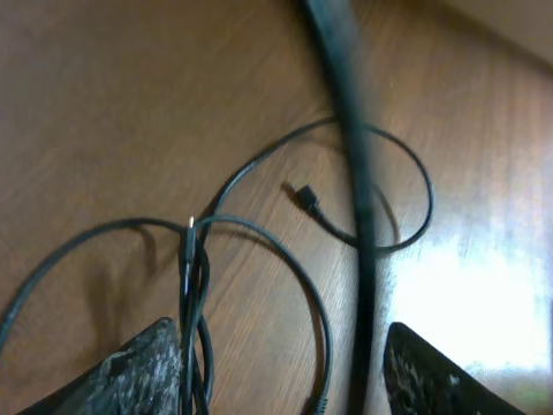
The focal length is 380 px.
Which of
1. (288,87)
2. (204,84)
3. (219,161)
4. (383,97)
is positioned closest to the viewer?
(219,161)

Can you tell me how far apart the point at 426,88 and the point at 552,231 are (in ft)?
0.765

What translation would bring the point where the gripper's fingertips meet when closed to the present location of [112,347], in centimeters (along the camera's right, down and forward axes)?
(-11.2, 6.0, 15.8)

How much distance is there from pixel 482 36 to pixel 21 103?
651 millimetres

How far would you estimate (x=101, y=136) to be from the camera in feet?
1.077

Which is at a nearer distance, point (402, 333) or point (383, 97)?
point (402, 333)

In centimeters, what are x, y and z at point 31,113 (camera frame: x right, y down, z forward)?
(-20.7, -8.0, 32.2)

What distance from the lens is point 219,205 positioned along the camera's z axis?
1.066 ft

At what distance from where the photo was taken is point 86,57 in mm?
366

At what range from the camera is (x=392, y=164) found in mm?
405

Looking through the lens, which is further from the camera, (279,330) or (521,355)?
(521,355)

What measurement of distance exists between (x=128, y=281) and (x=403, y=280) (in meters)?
0.234

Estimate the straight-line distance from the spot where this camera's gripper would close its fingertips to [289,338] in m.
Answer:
0.203

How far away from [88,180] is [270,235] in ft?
0.507

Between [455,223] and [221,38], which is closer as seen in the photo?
[455,223]

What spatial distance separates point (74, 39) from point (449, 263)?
43.0 cm

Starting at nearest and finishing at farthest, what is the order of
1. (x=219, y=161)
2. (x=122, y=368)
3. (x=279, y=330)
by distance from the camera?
(x=122, y=368) → (x=279, y=330) → (x=219, y=161)

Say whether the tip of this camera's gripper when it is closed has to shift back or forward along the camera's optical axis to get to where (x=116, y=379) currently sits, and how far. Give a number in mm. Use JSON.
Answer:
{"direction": "back", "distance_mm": 32}

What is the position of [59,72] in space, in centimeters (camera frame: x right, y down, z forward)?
(-20.0, -12.5, 34.9)

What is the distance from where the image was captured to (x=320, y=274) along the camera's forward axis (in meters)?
0.319

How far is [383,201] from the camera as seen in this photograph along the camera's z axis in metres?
0.377

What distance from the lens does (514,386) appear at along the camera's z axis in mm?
317

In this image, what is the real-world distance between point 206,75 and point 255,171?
12.5 centimetres

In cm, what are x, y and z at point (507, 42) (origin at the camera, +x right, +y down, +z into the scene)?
(39.2, -28.0, 61.6)

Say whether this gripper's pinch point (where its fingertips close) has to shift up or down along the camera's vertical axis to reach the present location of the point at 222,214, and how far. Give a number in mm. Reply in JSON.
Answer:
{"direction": "up", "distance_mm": 27}

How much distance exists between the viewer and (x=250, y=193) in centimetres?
34.0

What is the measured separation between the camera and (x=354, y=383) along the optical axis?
0.283 metres
